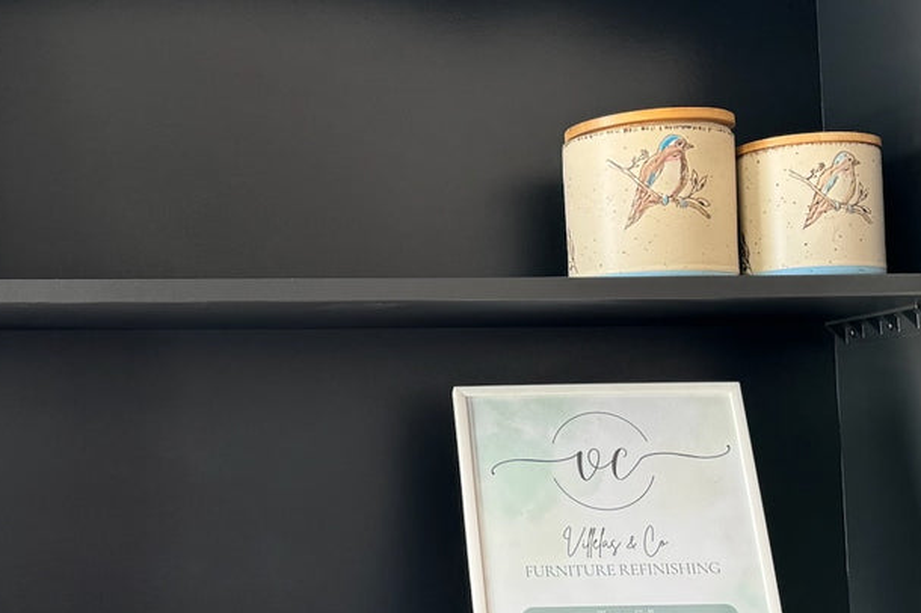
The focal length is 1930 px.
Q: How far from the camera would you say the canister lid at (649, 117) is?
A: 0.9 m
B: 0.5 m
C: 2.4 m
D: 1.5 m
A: D
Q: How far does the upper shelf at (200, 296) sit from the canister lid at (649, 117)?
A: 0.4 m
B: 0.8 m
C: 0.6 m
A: A
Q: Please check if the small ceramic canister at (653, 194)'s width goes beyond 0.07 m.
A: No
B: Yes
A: B
